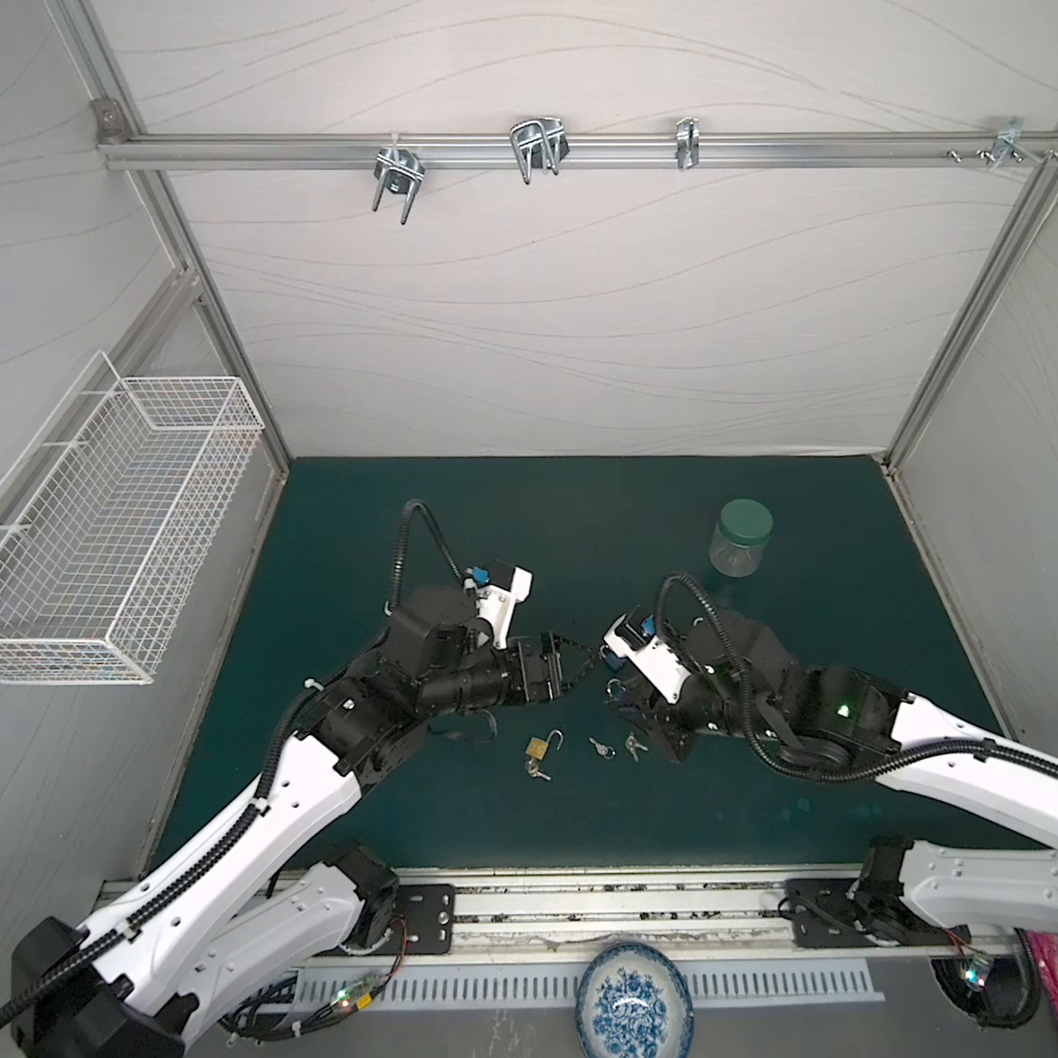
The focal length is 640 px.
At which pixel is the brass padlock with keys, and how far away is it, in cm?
(536, 749), 87.5 cm
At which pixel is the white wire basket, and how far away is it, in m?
(85, 558), 0.698 m
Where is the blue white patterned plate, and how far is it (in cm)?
(632, 1001), 69.6 cm
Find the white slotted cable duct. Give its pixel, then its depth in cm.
(488, 984), 71.4 cm
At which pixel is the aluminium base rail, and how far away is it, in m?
(527, 912), 0.767 m
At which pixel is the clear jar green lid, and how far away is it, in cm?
(736, 547), 102.7 cm
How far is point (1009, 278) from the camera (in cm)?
96.5
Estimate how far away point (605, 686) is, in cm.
70.7
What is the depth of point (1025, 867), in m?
0.549
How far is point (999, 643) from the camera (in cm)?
101.1
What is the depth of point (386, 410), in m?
1.173
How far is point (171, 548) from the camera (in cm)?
64.1
